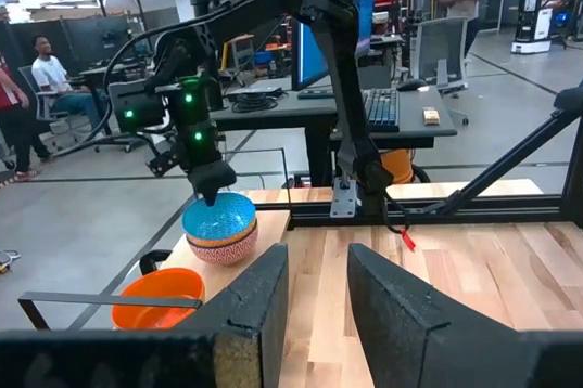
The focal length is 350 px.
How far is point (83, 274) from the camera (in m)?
2.20
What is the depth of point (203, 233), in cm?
54.4
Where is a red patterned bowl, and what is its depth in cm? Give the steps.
Location: (224, 256)
Endpoints: (197, 256), (255, 242)
Span in the image = √((255 − 197)² + (256 − 242)²) = 60 px
Real span ≈ 9.6 cm
Depth = focal length × real span ÷ span in the image = 350 × 9.6 ÷ 60 = 56.0 cm
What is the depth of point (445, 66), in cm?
365.6
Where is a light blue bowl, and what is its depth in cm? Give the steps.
Location: (212, 223)
Endpoints: (184, 227), (254, 206)
Span in the image = √((254 − 184)² + (227 − 206)²) = 73 px
Real span ≈ 11.7 cm
Depth = focal length × real span ÷ span in the image = 350 × 11.7 ÷ 73 = 56.1 cm
